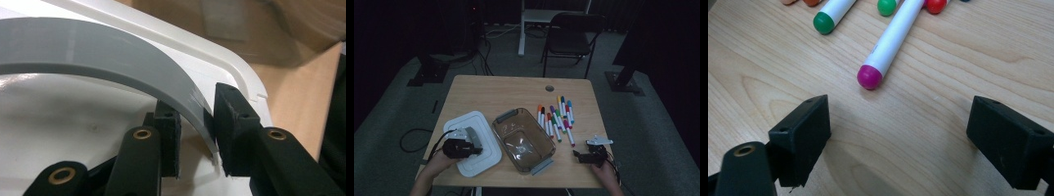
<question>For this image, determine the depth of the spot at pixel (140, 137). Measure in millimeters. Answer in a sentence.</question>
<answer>I'd estimate 71 millimetres.</answer>
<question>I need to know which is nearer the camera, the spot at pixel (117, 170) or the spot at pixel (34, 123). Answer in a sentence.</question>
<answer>Pretty sure it's the spot at pixel (117, 170).</answer>
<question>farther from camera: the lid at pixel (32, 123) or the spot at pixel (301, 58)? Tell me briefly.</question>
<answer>The spot at pixel (301, 58).</answer>
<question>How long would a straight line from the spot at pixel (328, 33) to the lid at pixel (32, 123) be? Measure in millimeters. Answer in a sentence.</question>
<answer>That's roughly 234 millimetres.</answer>
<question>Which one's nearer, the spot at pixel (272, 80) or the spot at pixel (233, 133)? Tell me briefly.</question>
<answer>Closer: the spot at pixel (233, 133)</answer>
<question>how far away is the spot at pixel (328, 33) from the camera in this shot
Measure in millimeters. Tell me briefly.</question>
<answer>About 188 millimetres.</answer>
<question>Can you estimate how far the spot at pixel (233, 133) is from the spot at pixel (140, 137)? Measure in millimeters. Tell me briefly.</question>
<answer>Just about 33 millimetres.</answer>
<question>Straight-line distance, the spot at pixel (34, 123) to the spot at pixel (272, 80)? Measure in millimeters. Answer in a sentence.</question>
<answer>That's roughly 208 millimetres.</answer>
